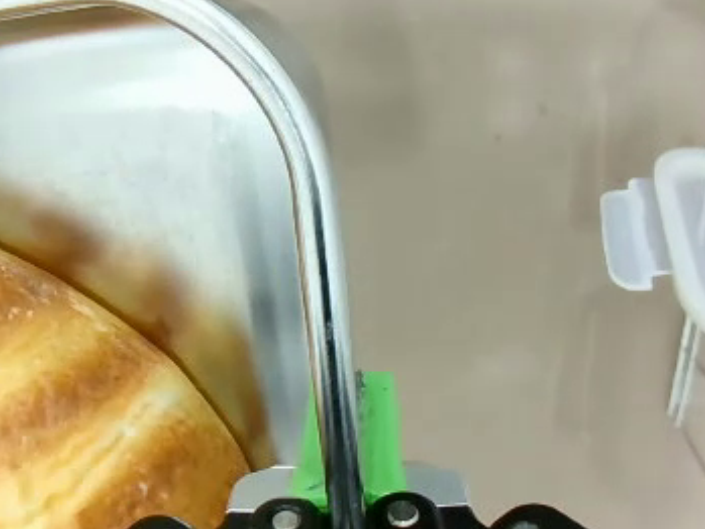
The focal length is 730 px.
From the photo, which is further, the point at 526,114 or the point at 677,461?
the point at 677,461

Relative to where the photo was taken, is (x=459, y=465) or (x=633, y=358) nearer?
(x=633, y=358)

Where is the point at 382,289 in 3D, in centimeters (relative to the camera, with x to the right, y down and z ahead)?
(1.7, 1.4, 40.5)

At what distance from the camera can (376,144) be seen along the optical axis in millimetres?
387

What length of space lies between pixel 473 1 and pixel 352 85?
0.256 ft

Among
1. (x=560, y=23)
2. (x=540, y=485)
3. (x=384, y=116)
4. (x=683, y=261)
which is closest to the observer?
(x=683, y=261)

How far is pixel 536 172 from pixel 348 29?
12.4 centimetres

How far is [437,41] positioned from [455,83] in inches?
0.95

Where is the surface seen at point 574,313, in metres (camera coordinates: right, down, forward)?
(0.121, 0.027, 0.387)

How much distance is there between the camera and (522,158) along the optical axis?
0.373m

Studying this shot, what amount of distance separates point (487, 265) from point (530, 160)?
61mm

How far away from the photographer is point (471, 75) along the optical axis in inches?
14.48

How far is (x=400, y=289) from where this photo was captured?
0.403 metres

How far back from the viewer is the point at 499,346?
1.312 ft

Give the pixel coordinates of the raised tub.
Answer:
(97, 144)

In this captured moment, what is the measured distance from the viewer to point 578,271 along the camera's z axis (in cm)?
38.1

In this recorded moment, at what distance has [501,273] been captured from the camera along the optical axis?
0.390 m

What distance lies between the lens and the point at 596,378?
1.289 ft
